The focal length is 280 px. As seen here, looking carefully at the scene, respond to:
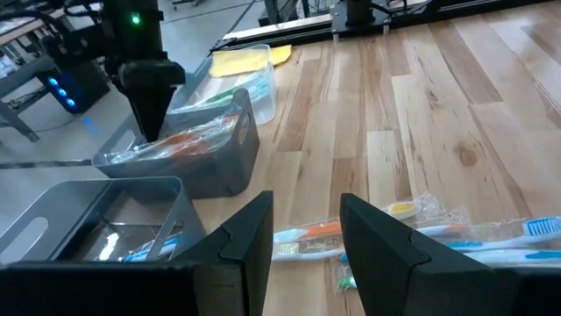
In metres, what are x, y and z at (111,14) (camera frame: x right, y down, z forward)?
(-0.174, -0.149, 0.286)

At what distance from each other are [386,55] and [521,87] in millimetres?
229

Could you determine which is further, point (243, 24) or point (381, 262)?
point (243, 24)

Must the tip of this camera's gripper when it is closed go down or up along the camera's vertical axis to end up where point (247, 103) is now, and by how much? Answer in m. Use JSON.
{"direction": "up", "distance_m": 0.099}

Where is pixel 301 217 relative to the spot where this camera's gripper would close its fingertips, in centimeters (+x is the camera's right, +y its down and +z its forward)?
(1.1, 4.4, 20.9)

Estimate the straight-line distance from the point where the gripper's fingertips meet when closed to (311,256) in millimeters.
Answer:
183

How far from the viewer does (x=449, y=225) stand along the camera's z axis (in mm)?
268

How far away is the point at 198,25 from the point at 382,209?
16.118 ft

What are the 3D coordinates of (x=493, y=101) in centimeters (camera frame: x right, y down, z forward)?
(28.4, -8.0, 37.9)

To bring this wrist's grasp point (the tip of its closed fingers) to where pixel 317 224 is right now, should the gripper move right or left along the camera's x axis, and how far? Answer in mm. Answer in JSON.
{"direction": "right", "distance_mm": 28}

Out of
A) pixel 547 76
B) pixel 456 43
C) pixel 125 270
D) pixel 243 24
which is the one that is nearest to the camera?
pixel 125 270

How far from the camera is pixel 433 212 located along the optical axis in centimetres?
28.0

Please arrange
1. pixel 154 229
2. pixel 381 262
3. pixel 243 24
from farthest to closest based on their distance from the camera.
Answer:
pixel 243 24
pixel 154 229
pixel 381 262

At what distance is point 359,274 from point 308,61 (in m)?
0.574

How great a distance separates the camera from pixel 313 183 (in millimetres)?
352

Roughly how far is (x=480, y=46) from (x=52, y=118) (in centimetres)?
408.6

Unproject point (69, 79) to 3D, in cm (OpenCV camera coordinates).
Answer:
(-228.3, -87.0, 301.1)

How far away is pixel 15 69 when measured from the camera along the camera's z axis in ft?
9.241

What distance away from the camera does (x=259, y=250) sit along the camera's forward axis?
0.073 m

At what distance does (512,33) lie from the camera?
0.492 meters

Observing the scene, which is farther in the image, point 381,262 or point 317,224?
point 317,224

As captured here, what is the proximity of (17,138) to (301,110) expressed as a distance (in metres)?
3.887

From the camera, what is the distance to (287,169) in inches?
15.00

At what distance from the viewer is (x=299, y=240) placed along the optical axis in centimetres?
29.6

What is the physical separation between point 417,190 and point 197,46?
3.902 m

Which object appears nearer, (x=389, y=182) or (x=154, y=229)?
(x=389, y=182)

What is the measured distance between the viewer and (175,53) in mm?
3751
